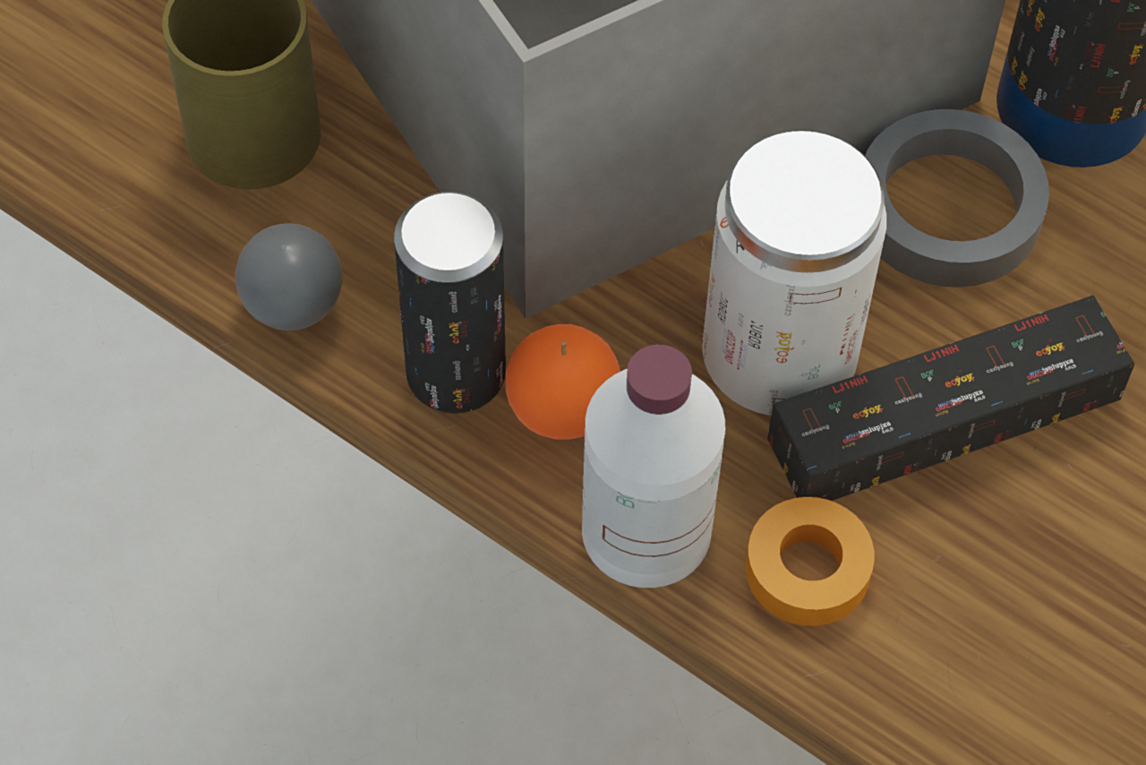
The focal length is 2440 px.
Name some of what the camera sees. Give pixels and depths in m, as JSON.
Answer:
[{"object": "bottle", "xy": [651, 469], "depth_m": 1.141}, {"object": "box", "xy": [949, 401], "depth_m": 1.252}]

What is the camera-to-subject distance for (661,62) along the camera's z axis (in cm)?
119.3

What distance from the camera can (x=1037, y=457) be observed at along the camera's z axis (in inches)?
50.38

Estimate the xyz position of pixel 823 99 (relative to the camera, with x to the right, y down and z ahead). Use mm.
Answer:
(134, -151, 1305)

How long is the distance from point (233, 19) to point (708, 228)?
287 mm

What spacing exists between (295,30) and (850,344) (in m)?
0.353

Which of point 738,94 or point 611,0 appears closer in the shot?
point 738,94

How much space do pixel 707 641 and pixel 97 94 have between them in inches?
18.96

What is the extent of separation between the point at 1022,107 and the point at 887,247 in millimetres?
117

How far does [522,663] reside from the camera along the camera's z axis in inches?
86.49

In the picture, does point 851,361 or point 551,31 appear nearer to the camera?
point 851,361

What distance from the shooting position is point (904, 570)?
1.244 m

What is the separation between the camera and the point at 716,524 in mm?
1257

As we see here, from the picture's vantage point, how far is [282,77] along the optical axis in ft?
4.243

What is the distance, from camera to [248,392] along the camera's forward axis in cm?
234.0

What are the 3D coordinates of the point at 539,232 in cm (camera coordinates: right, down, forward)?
(-1.7, -7.7, 125.8)

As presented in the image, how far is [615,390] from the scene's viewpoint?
3.771 ft

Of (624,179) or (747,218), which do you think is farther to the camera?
(624,179)
